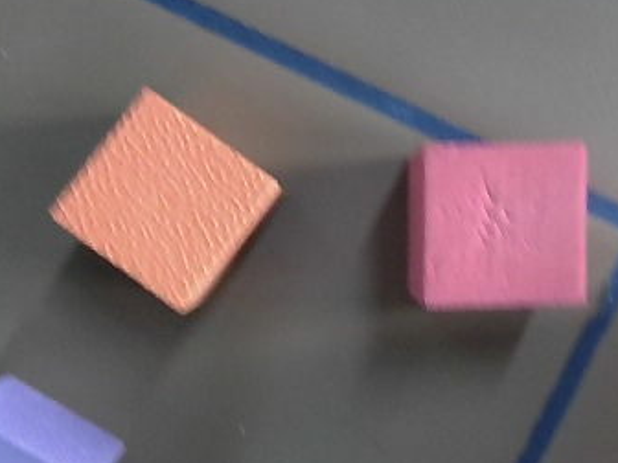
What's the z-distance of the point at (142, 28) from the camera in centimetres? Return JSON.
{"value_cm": 37.0}
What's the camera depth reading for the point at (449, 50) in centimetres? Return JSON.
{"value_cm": 36.7}
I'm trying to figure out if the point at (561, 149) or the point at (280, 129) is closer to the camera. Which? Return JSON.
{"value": "point at (561, 149)"}
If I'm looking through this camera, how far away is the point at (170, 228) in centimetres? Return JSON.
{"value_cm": 31.0}
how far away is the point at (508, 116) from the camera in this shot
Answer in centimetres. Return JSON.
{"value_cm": 36.7}
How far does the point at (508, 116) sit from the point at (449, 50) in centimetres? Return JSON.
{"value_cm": 3.8}
